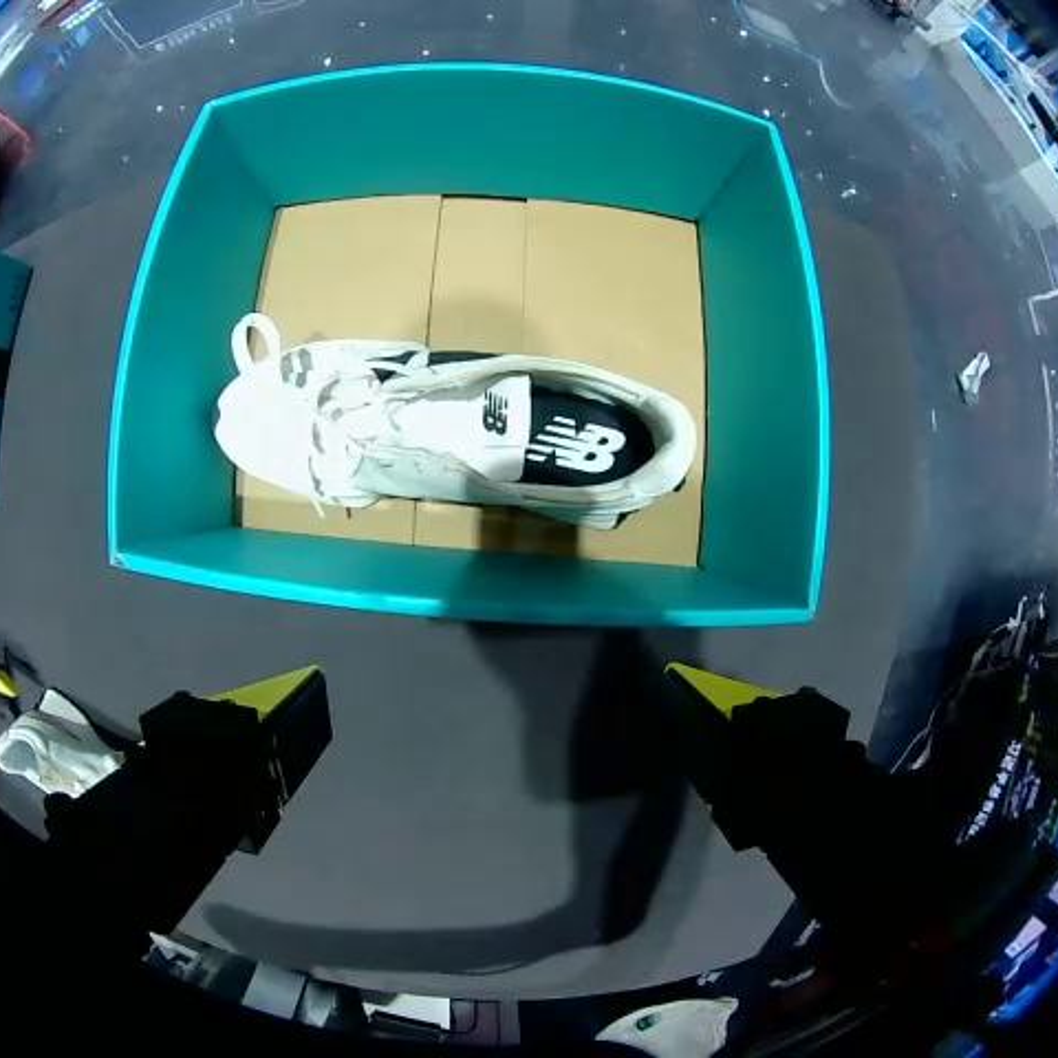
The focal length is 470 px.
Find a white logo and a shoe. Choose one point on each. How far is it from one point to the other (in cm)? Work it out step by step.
White logo: at (585, 450), depth ~ 27.4 cm
Shoe: at (349, 424), depth ~ 23.2 cm
Gap in the image plane ~ 13.0 cm
Depth gap = 27.4 - 23.2 = 4.2 cm
Distance = sqrt(gap in the image plane**2 + depth gap**2) = sqrt(13.0**2 + 4.2**2) = 13.7 cm
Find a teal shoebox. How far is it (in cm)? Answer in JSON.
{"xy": [488, 131], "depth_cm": 23.5}
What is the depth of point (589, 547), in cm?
32.5
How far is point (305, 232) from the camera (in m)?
0.311
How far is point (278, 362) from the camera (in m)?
0.250
